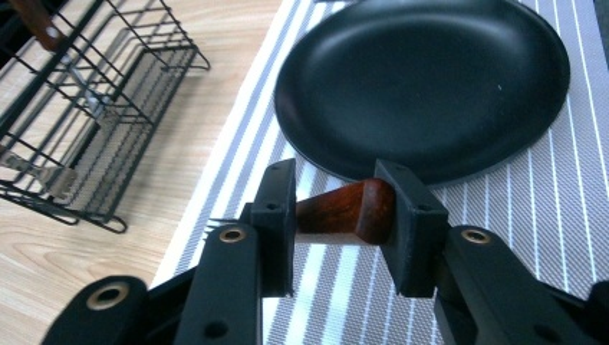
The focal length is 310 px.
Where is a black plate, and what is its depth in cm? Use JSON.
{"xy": [422, 86], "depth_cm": 25.4}
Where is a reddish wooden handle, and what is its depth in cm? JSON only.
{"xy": [343, 210], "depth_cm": 9.3}
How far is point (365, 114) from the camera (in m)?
0.255
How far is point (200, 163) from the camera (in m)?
0.291
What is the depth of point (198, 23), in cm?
42.1
